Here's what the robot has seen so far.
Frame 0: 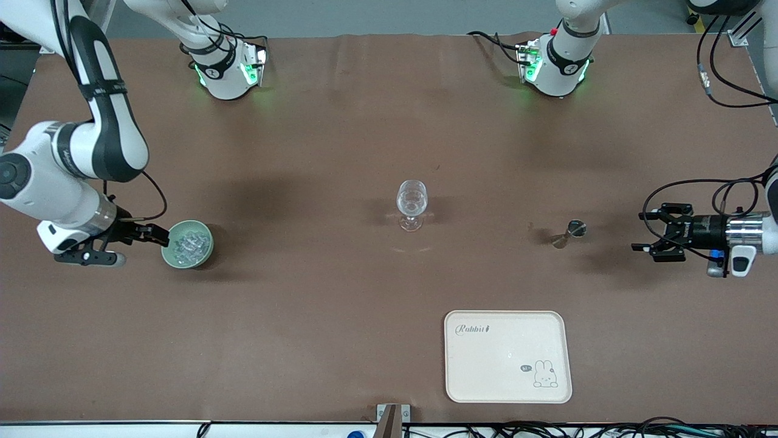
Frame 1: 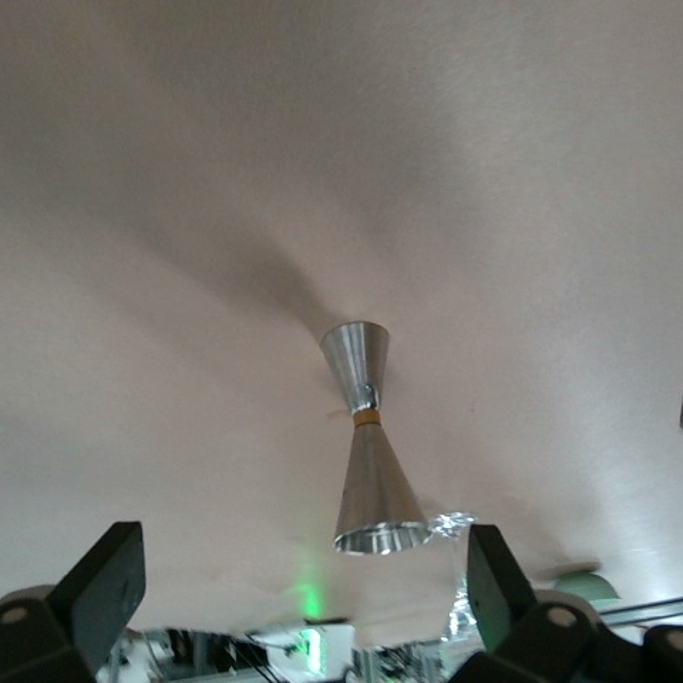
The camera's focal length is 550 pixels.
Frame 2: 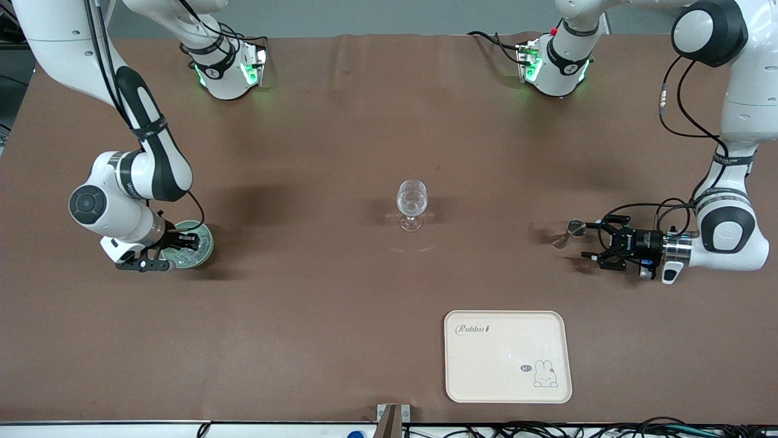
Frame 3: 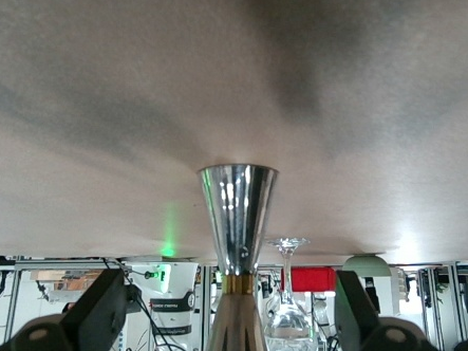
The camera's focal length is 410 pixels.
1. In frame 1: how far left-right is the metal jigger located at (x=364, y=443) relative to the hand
Right: 0.023 m.
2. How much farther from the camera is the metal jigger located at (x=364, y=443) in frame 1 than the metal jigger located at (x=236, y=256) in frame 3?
0.089 m.
